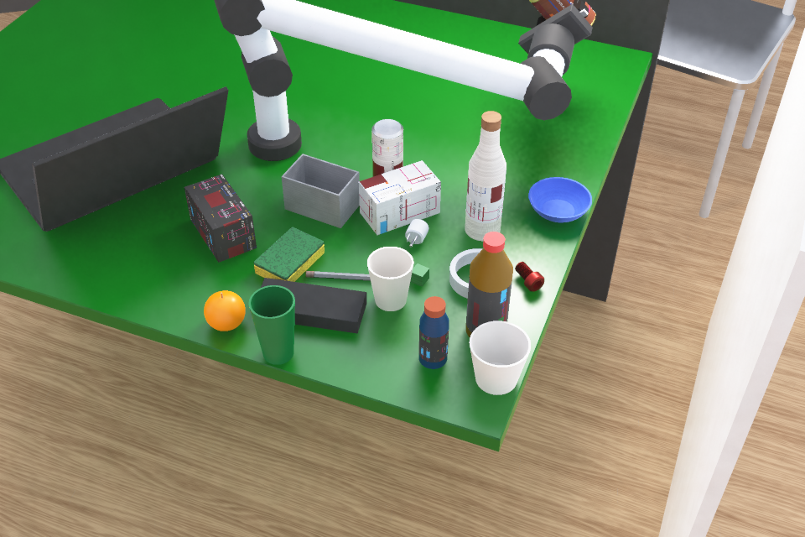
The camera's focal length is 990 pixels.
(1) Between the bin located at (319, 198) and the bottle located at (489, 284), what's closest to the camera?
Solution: the bottle
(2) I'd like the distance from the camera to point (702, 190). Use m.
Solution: approx. 2.91 m
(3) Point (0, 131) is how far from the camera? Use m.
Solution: approx. 1.87 m
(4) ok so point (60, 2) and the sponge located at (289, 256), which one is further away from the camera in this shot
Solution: point (60, 2)
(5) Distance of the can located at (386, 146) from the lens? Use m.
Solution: approx. 1.65 m
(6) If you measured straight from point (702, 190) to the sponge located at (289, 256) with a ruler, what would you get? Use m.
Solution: approx. 1.71 m
